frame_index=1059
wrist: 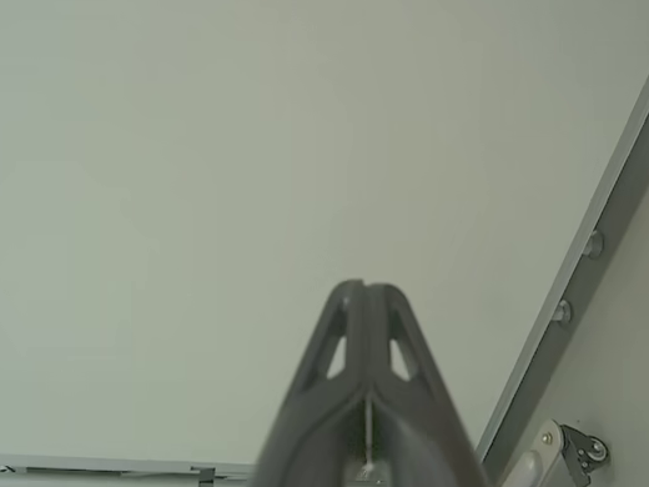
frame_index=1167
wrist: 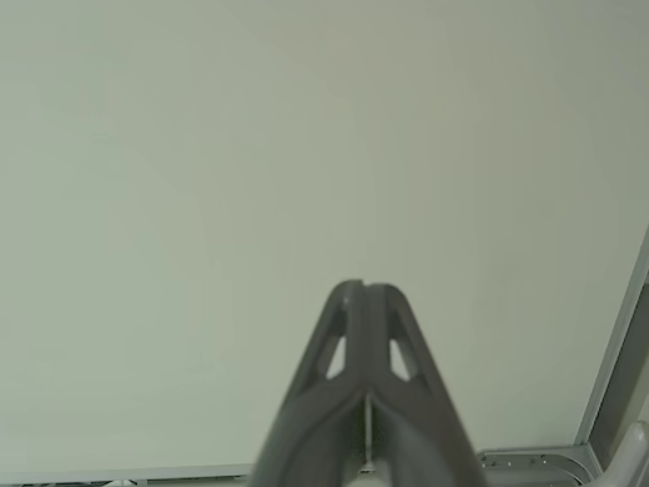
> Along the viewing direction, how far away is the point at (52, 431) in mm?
833
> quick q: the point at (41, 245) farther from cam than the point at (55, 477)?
No
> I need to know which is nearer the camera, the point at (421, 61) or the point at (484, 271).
point at (421, 61)
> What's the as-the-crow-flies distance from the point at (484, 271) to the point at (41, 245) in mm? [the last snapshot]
511
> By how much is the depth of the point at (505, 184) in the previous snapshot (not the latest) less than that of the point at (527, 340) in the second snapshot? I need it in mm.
115
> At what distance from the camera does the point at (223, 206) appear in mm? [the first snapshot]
675
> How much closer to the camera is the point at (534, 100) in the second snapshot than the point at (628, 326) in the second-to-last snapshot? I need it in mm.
102
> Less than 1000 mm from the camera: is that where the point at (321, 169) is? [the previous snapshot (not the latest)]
Yes
